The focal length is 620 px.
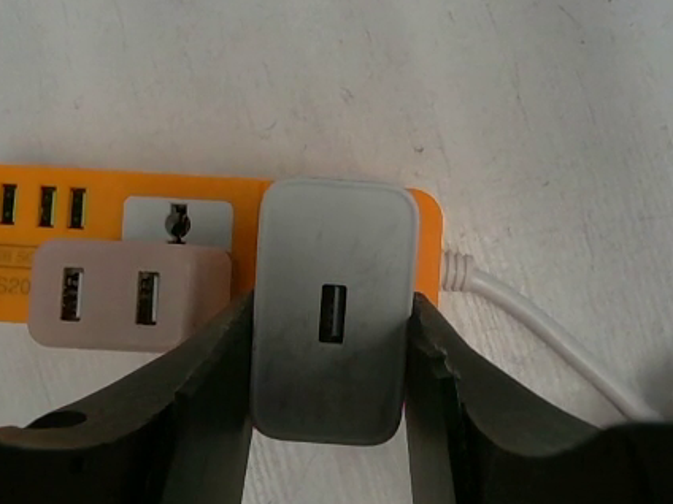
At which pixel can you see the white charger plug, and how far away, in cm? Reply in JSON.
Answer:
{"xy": [335, 308], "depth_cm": 12.4}

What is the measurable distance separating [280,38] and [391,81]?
1.68 inches

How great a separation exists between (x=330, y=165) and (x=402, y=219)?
0.101m

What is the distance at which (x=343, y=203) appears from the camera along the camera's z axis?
0.401 ft

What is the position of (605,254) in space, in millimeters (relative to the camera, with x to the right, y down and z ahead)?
(94, 1, 213)

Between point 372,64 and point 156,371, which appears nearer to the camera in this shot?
point 156,371

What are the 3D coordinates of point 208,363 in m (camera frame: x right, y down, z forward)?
(-0.020, 0.018, 0.099)

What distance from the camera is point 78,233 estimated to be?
19.3 centimetres

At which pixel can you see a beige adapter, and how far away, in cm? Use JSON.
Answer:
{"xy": [129, 295], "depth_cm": 14.5}

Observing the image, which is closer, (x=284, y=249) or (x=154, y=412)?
(x=154, y=412)

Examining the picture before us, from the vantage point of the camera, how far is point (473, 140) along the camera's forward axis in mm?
217

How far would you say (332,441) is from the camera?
0.416ft

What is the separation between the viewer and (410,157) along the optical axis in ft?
0.715

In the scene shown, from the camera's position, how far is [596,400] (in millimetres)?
213

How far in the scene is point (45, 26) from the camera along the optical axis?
226 mm

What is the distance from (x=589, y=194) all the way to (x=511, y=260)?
36mm

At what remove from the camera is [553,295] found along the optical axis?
0.703 feet

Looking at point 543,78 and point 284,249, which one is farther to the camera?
point 543,78

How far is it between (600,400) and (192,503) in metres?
0.171
